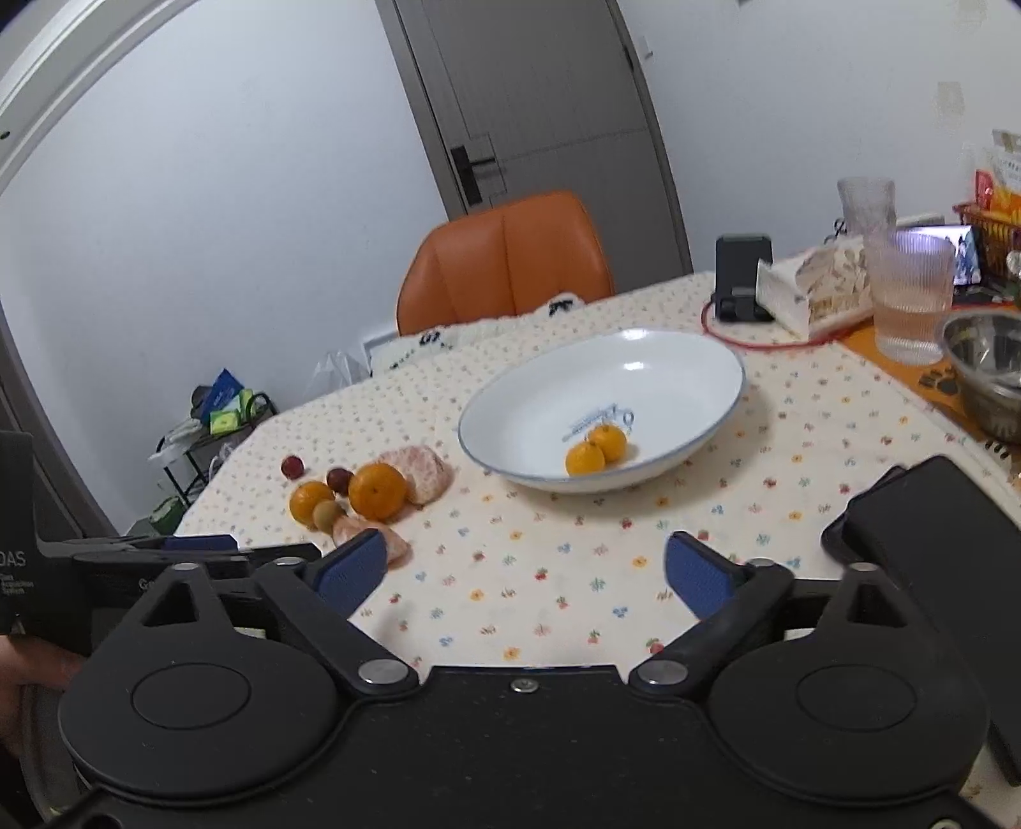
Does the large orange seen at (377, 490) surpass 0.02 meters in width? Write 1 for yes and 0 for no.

1

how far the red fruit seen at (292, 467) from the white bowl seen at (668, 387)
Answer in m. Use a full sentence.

A straight line from the red fruit seen at (292, 467) to the white bowl seen at (668, 387) would be 0.363 meters long.

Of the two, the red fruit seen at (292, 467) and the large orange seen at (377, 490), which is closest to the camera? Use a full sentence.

In this photo, of the red fruit seen at (292, 467) and the large orange seen at (377, 490), the one closer to the camera is the large orange.

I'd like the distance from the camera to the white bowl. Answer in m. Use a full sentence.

The white bowl sits 0.360 meters from the camera.

